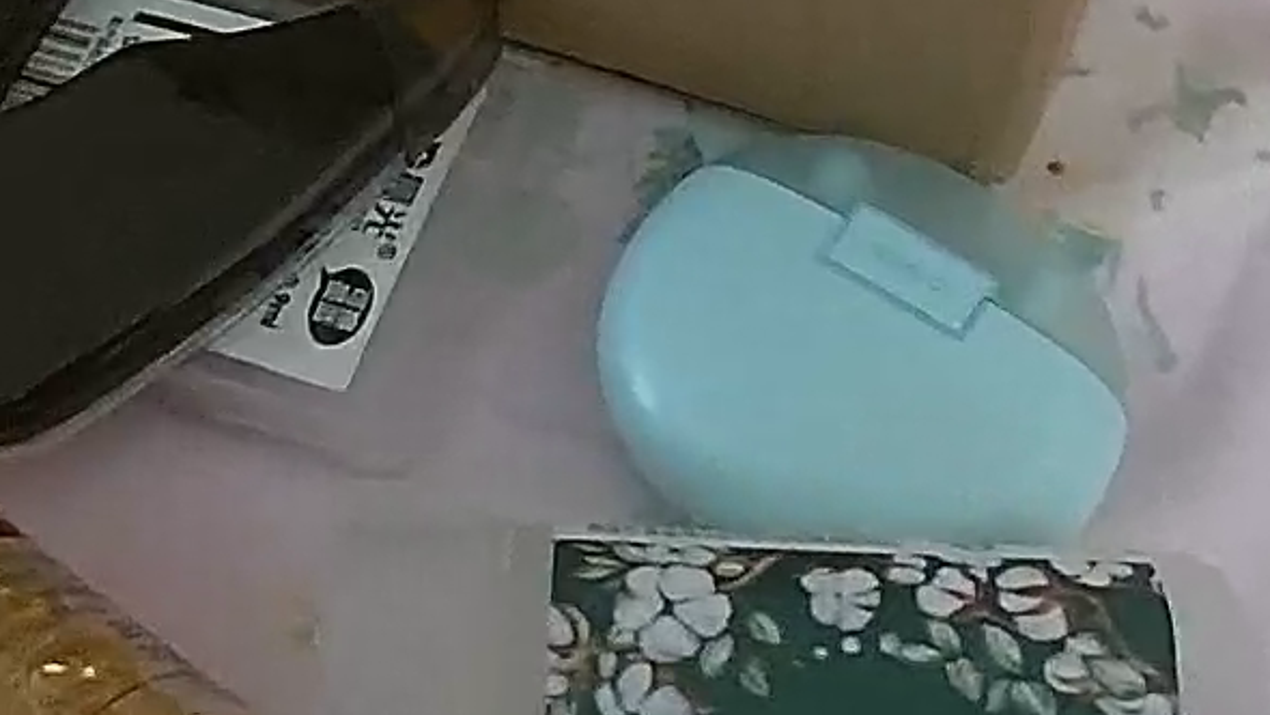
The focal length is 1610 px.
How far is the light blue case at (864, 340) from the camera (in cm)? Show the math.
True span ≈ 5.7 cm
Edge pixels: (599, 330), (1117, 351)
Span in pixels = √((1117 − 599)² + (351 − 330)²) = 518 px
Depth = focal length × true span / span in pixels = 1610 × 5.7 / 518 = 17.7 cm
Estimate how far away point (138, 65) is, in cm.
17.4
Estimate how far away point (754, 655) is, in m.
0.122
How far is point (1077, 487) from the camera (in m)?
0.169
